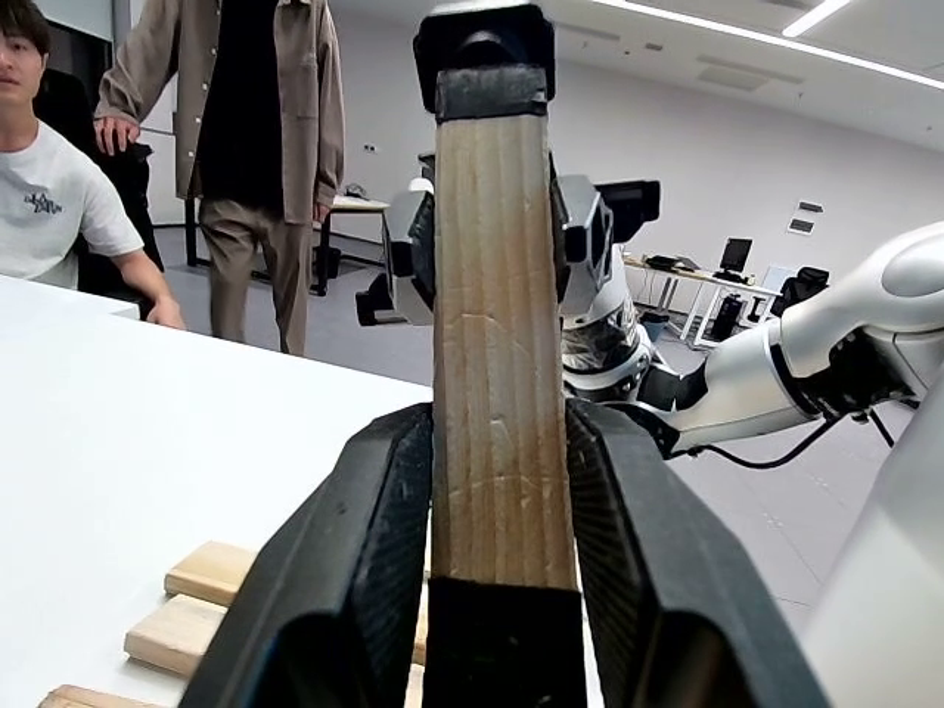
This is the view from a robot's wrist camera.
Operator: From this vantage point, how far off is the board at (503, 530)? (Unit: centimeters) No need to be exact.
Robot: Close to 9 cm.
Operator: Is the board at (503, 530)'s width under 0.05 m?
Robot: Yes
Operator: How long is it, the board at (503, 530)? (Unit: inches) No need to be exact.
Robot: Best guess, 4 in.
